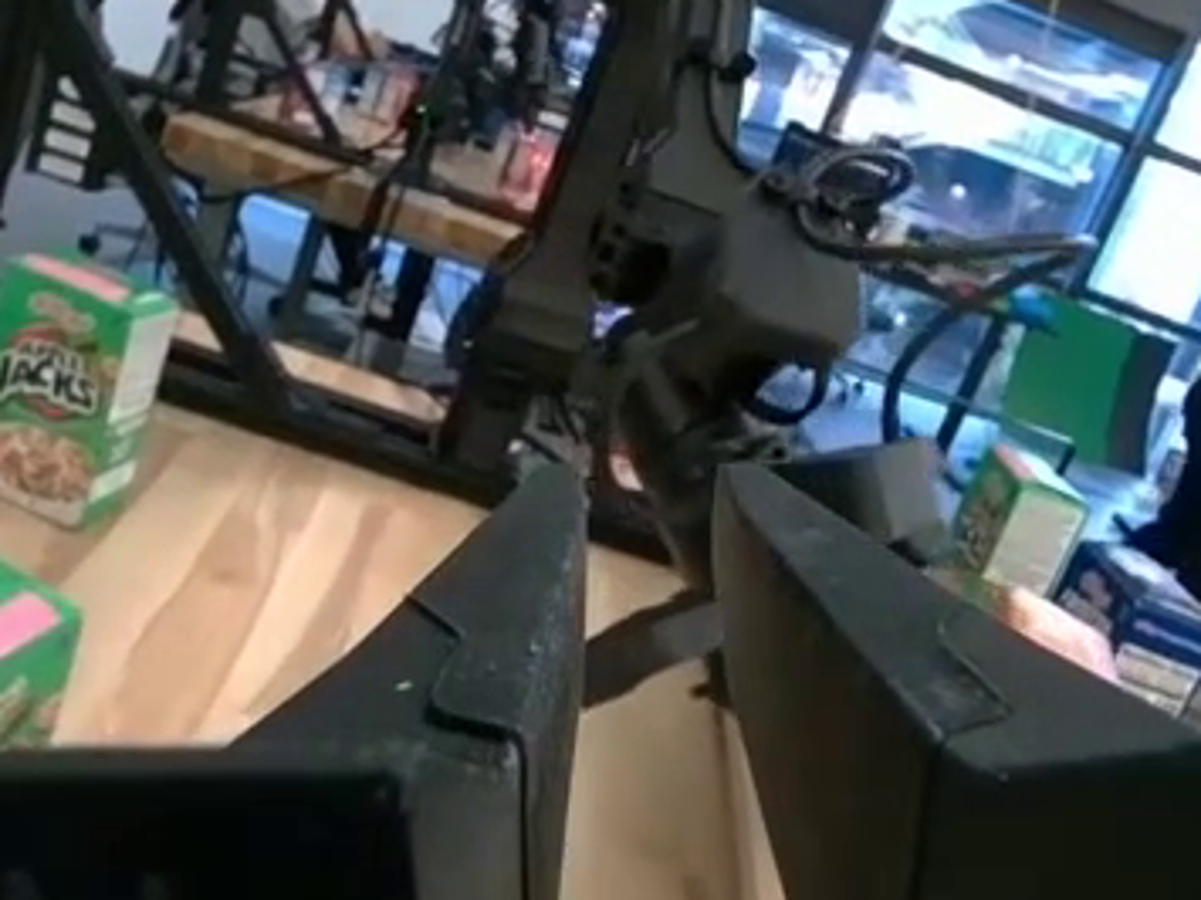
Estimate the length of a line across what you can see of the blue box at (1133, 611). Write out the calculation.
Physical size ≈ 8.0 cm
Endpoints: (1076, 549), (1198, 681)
Size in the image = sqrt((1198 - 1076)^2 + (681 - 549)^2) = 180 px
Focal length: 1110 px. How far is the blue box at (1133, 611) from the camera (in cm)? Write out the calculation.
Distance from the camera = focal length * physical size / size in the image = 1110 * 8.0 / 180 = 49.3 cm
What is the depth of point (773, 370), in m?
0.416
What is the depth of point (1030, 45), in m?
4.457
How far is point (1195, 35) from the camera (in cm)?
440.0
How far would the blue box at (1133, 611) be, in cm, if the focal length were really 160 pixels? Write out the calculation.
Distance from the camera = focal length * physical size / size in the image = 160 * 8.0 / 180 = 7.1 cm
